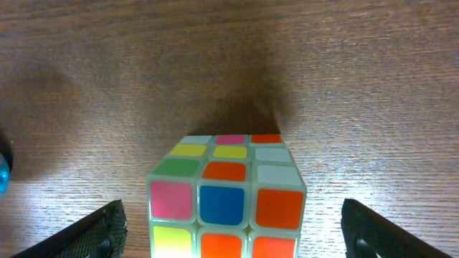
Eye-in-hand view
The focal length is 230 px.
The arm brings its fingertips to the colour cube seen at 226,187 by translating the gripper 0 mm to the right, 21 mm up and 9 mm back.
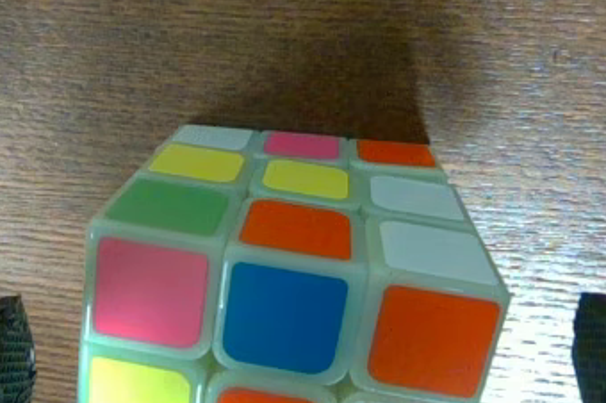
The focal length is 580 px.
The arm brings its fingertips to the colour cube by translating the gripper 2 mm to the right, 20 mm up and 14 mm back.
